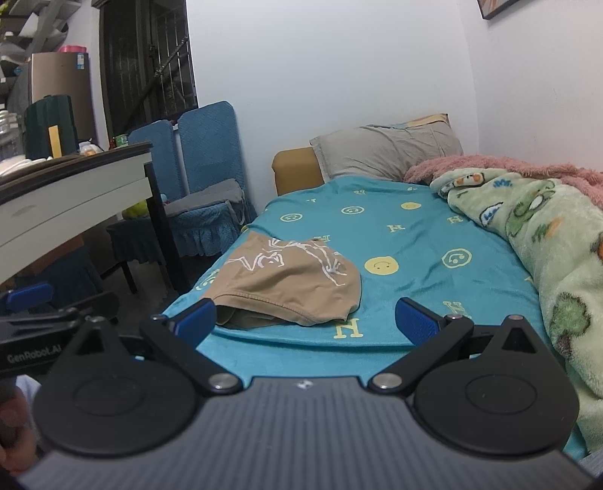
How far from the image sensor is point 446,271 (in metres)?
0.510

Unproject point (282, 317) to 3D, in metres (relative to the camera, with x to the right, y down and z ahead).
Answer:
(-0.037, 0.127, 0.415)

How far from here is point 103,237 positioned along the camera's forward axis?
5.147ft

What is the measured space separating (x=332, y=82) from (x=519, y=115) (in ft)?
2.938

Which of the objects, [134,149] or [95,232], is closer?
[134,149]

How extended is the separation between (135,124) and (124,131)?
116 millimetres

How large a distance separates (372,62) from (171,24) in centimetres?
133.2

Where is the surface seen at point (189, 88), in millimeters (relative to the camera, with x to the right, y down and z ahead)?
(-719, -888, 1441)

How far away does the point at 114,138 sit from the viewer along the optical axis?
158.4 cm

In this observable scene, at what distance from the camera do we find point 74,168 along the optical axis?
526 millimetres

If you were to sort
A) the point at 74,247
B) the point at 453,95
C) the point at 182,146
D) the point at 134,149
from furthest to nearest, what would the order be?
the point at 182,146 > the point at 453,95 > the point at 74,247 > the point at 134,149

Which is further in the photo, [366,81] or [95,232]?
[95,232]

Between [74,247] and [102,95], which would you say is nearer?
[74,247]

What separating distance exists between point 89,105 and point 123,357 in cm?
232.3

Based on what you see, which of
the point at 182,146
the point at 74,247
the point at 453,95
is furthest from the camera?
the point at 182,146

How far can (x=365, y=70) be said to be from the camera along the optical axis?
3.957ft

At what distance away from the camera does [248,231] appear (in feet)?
2.963

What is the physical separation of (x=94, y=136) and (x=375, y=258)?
212.4 cm

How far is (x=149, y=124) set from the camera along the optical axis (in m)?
1.434

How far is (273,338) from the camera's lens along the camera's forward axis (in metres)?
0.371

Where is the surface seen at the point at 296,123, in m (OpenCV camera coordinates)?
(-0.051, -0.566, 1.363)

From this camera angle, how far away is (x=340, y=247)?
26.02 inches

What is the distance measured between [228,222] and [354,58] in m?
1.009
